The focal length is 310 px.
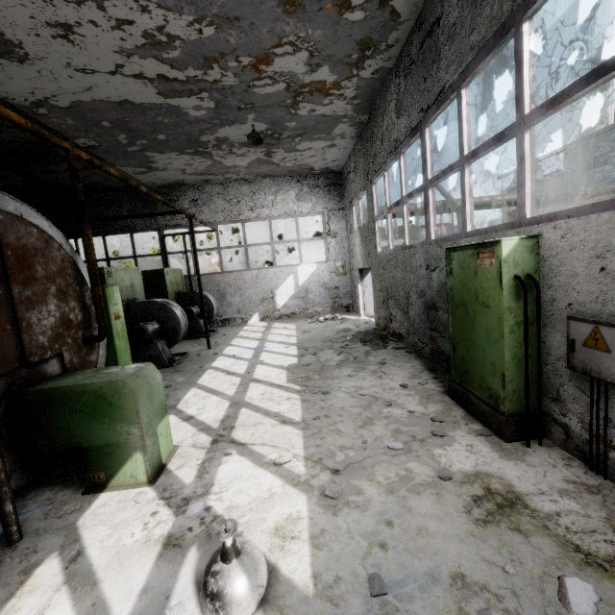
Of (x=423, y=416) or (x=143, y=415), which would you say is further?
(x=423, y=416)

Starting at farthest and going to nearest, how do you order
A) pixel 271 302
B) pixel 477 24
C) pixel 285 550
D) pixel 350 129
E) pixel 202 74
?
pixel 271 302 > pixel 350 129 > pixel 202 74 > pixel 477 24 > pixel 285 550

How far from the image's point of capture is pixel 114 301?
600cm

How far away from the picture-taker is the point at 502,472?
3.30 metres

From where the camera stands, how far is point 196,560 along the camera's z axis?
2631 mm

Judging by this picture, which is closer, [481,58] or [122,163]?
[481,58]

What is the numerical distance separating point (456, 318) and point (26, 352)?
232 inches

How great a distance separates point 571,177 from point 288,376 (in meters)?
35.4

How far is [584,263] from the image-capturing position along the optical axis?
3.05m

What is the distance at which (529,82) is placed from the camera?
360 centimetres

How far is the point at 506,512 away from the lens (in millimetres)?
2789

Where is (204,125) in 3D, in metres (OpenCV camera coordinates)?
(-3.07, -5.41, 9.14)

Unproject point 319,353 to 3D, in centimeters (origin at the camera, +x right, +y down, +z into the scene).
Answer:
(34, 129, 868)

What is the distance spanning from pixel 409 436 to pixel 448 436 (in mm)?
486

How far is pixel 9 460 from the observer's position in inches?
140

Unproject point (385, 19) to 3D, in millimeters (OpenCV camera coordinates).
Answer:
(1491, -5480, 5855)

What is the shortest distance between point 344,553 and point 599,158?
4696 centimetres

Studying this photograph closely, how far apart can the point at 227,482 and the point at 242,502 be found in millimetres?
416

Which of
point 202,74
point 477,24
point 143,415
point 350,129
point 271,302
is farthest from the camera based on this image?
point 271,302

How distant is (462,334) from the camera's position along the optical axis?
4578mm

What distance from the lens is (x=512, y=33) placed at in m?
3.75

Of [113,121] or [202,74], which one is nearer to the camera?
[202,74]

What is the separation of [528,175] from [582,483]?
3409 millimetres
